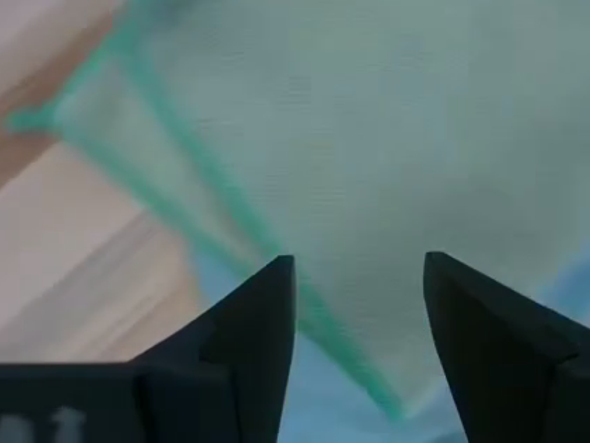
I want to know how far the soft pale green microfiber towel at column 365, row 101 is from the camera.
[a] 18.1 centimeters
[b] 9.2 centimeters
[a] 18.1 centimeters
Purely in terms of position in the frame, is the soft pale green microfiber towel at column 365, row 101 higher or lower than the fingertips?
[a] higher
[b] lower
[a] higher
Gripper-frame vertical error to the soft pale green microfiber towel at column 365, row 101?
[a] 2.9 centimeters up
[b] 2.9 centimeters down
[a] 2.9 centimeters up
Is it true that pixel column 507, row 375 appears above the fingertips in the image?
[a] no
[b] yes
[a] no
